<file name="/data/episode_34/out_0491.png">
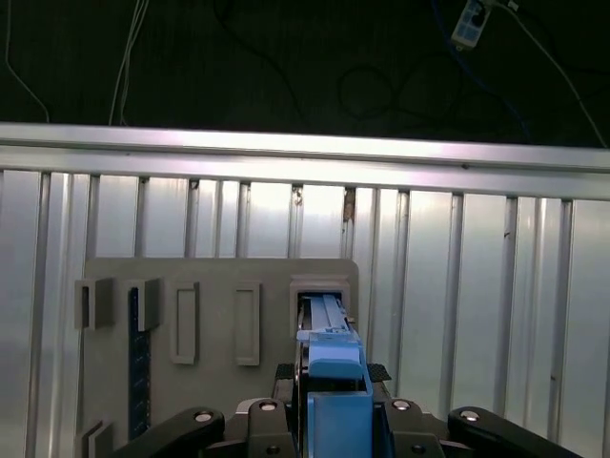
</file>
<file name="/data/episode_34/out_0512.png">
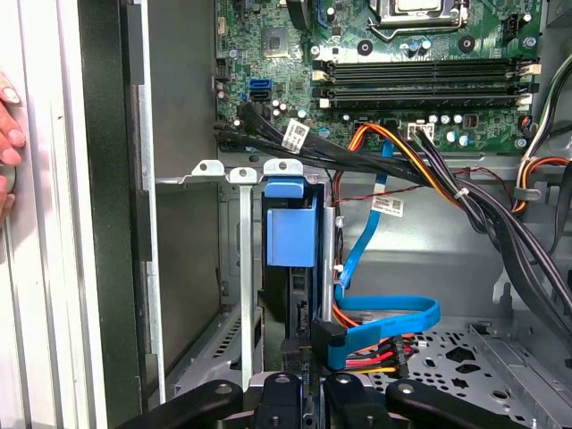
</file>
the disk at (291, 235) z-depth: 0.16 meters
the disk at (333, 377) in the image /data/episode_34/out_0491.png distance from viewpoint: 0.13 meters
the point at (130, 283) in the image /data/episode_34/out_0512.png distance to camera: 0.16 meters
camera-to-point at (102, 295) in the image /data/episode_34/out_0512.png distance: 0.16 meters
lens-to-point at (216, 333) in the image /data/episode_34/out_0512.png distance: 0.26 meters
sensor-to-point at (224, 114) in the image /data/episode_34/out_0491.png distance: 1.12 meters
